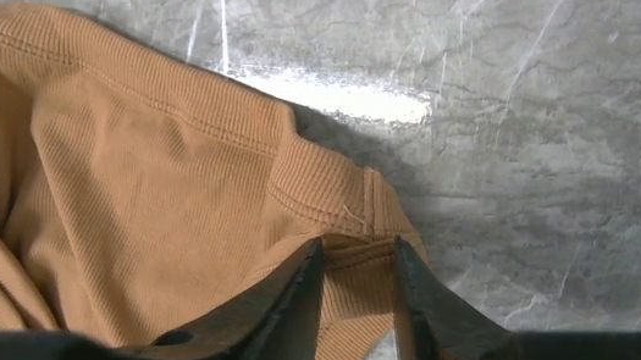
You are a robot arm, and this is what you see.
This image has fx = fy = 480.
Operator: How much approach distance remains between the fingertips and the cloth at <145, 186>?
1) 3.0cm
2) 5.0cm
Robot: 2
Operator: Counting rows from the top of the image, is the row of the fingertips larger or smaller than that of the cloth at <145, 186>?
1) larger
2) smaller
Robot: 1
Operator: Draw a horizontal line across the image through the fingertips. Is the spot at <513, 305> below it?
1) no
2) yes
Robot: 2
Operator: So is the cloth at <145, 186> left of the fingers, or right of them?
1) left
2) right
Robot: 1
